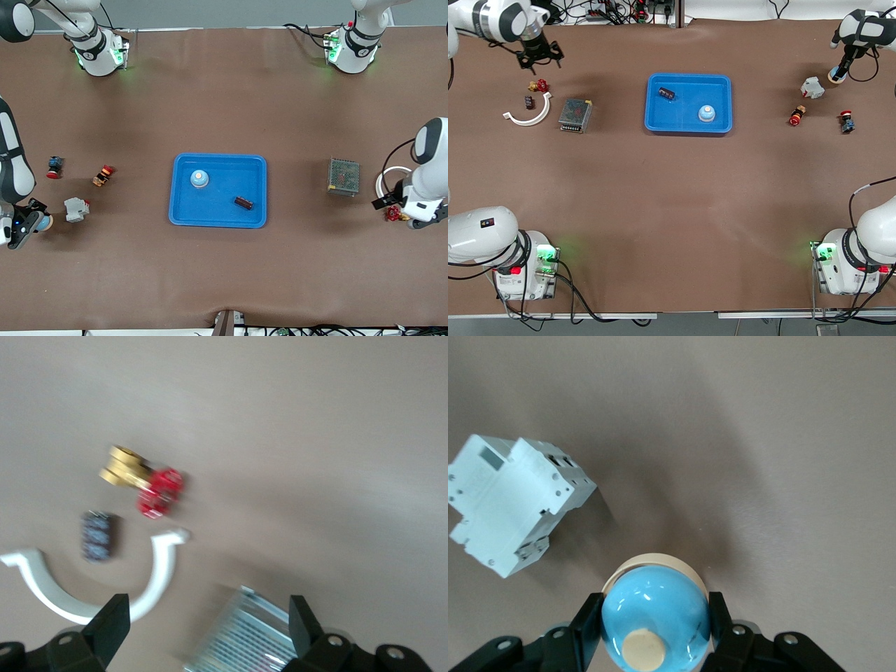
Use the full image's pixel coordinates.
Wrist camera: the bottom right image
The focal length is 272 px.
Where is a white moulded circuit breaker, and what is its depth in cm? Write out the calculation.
Location: (515, 504)
Edges: (464, 547), (548, 443)
Apparent span = √((548 − 464)² + (547 − 443)²) = 134 px
True span ≈ 8.0 cm
Depth = focal length × true span ÷ apparent span = 272 × 8.0 ÷ 134 = 16.2 cm
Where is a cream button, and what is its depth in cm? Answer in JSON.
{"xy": [644, 650], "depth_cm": 11.7}
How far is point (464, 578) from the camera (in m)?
0.203
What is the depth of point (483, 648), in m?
0.102
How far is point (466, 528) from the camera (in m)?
0.160
